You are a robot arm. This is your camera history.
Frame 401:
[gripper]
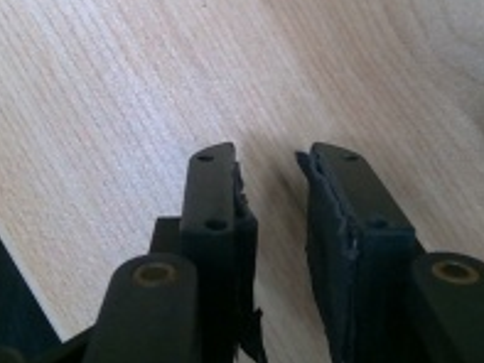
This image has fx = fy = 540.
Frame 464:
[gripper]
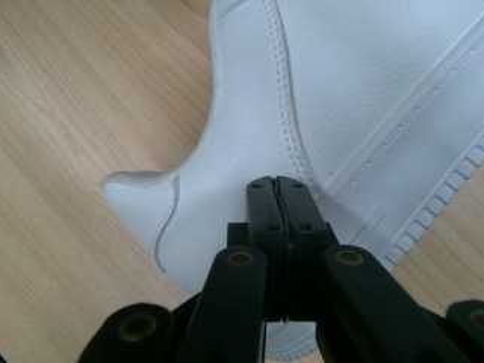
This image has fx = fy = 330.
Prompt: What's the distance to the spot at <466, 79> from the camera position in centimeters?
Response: 9.0

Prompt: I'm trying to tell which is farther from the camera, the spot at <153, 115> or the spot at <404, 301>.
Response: spot at <153, 115>

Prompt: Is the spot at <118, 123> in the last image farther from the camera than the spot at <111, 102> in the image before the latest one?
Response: Yes.

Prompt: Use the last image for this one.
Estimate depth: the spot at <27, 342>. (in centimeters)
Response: 20.0

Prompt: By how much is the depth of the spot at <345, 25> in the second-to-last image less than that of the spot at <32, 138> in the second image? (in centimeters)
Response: 9.4

